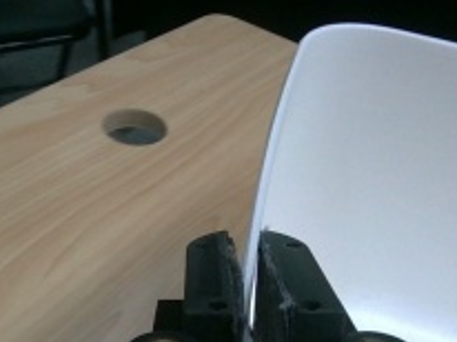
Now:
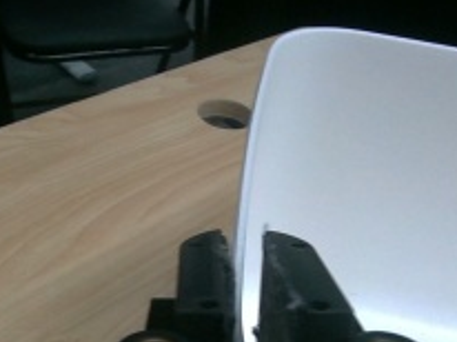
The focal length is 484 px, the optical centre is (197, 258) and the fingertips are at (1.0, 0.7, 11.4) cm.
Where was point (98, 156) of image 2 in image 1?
out of view
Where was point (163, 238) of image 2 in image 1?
[76, 293]
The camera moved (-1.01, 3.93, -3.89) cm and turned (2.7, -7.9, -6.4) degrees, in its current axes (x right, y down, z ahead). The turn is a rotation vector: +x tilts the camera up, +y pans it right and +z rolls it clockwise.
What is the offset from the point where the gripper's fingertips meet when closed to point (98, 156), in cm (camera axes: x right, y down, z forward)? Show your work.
In image 1: out of view, so can't triangulate
Depth ≈ 35.7 cm
Right of the camera = (x - centre x) · depth / focal length = (98 - 197) · 35.7 / 484 = -7.3 cm
Down from the camera = (y - centre y) · depth / focal length = (156 - 258) · 35.7 / 484 = -7.5 cm
Offset = (right, down, depth) - fingertips = (-7.3, -7.5, 35.7) - (1.0, 0.7, 11.4) = (-8.3, -8.2, 24.3) cm
If I closed now, would that point be between the fingertips? no
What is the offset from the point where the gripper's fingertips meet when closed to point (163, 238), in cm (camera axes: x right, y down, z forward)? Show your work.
In image 1: (76, 293)
Lens distortion: small
Without the rotation = (76, 293) rotated by (-2.7, 7.9, 6.4) degrees = (140, 305)
Disparity in y = 305 - 238 = 67 px
Pixels from centre = 305 - 258 = 47 px
Depth = (focal length · move down - pixels from centre · move ahead) / disparity = (484 · 3.93 - 47 · (-3.89)) / 67 = (1902.12 - (-182.83)) / 67 = 2084.95 / 67 = 31.1 cm
Right of the camera = (x - centre x) · depth / focal length = (163 - 197) · 31.1 / 484 = -2.2 cm
Down from the camera = (y - centre y) · depth / focal length = (238 - 258) · 31.1 / 484 = -1.3 cm
Offset = (right, down, depth) - fingertips = (-2.2, -1.3, 31.1) - (1.0, 0.7, 11.4) = (-3.2, -2.0, 19.7) cm
If I closed now, would that point be between the fingertips? no
